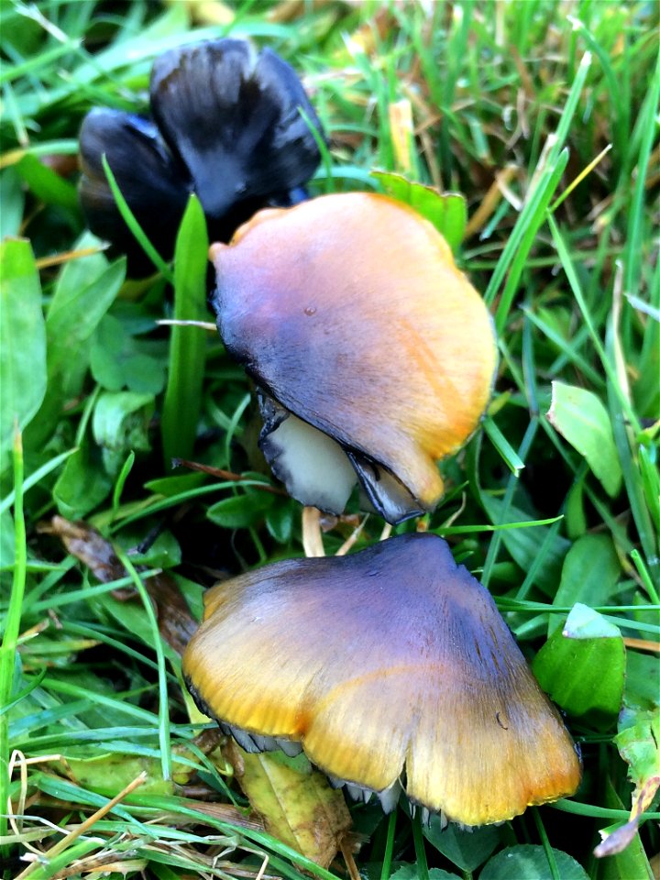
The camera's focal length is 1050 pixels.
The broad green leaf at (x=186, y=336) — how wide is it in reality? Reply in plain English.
The broad green leaf at (x=186, y=336): about 0.5 cm.

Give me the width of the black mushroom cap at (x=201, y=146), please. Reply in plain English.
Roughly 3.9 cm.

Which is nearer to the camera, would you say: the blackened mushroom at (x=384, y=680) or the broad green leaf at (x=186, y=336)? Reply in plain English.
Pretty sure it's the blackened mushroom.

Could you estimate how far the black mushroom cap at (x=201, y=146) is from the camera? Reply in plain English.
I'd estimate 16.4 cm.

